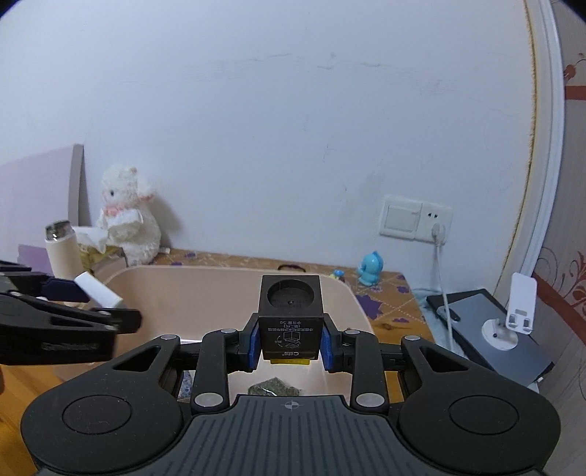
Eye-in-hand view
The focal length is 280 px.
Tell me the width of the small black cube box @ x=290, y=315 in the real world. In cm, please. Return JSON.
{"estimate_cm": 2.8}
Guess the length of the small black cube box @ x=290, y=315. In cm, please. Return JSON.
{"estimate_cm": 4.1}
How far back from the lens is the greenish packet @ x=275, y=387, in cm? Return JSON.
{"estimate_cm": 27.9}
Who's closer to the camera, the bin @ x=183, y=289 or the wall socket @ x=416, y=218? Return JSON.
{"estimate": "bin"}
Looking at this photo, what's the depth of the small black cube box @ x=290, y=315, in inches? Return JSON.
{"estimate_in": 4.7}
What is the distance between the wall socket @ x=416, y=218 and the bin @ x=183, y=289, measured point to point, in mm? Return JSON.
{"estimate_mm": 486}
